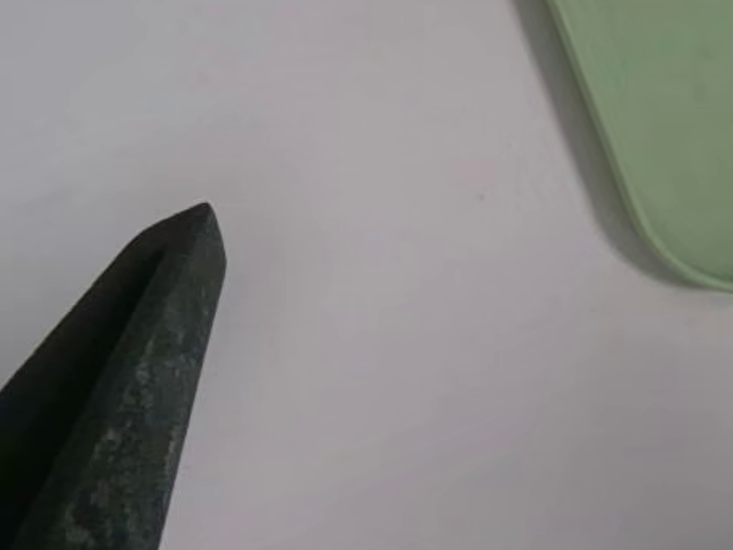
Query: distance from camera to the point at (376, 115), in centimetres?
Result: 29.4 centimetres
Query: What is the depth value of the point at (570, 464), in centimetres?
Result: 28.7 centimetres
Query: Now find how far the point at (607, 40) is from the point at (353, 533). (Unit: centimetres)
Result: 15.7 centimetres
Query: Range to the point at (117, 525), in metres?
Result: 0.093 metres
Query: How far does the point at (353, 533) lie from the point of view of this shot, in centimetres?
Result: 28.5 centimetres
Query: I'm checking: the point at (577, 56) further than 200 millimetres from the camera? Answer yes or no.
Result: yes
